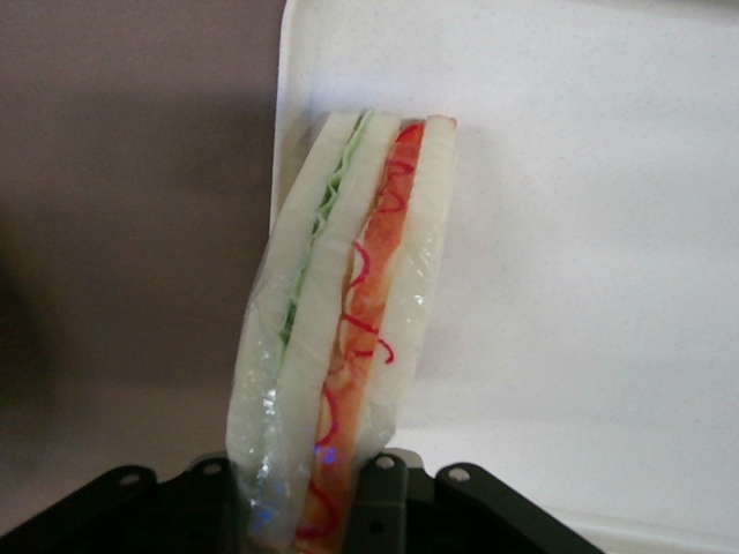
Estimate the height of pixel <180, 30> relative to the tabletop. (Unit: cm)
0.0 centimeters

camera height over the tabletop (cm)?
18.7 centimeters

